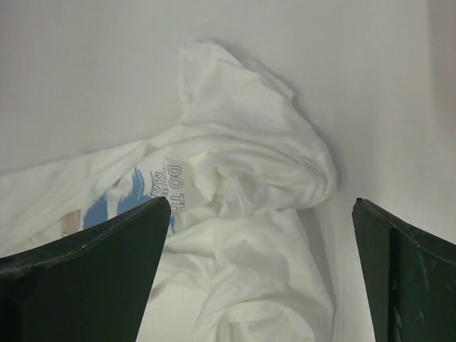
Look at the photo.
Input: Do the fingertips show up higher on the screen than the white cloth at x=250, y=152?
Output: no
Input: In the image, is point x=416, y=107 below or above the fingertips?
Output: above
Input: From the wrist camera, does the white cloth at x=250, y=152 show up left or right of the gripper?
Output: left
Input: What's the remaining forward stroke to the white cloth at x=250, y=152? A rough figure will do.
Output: around 5 inches
